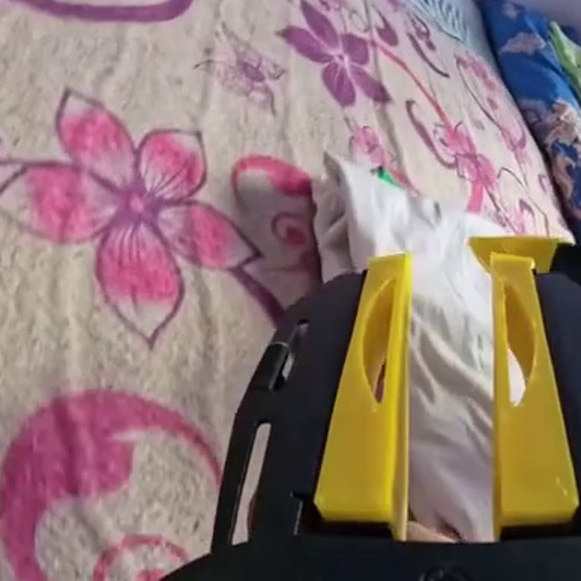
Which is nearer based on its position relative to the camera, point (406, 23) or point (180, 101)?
point (180, 101)

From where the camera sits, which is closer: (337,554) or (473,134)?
(337,554)

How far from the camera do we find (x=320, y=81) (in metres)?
0.471

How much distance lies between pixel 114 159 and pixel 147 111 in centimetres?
5.5

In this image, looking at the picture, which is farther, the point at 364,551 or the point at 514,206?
the point at 514,206

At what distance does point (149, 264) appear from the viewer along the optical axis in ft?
0.837

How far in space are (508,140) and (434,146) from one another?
453 millimetres

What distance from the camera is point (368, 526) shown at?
0.213ft

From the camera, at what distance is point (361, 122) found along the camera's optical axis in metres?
0.491

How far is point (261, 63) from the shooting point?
0.412m

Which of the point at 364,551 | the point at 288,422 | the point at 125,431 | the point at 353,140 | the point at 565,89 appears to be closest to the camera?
the point at 364,551

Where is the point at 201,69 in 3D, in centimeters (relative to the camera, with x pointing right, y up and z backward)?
(-9.0, 18.7, -35.2)

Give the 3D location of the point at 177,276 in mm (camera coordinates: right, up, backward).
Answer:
(-70, 7, -264)

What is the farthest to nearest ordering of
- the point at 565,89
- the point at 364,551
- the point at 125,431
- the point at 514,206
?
the point at 565,89, the point at 514,206, the point at 125,431, the point at 364,551

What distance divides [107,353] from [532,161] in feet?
3.646

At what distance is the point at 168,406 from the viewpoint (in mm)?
224

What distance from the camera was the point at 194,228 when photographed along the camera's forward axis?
0.288m

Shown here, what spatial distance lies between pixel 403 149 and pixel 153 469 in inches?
18.22

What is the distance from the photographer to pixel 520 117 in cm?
109.1

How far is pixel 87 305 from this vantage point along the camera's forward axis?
221mm

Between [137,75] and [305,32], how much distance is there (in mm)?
278

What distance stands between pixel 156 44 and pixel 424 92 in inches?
19.92

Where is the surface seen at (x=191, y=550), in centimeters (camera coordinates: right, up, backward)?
(-5.8, -12.3, -19.1)
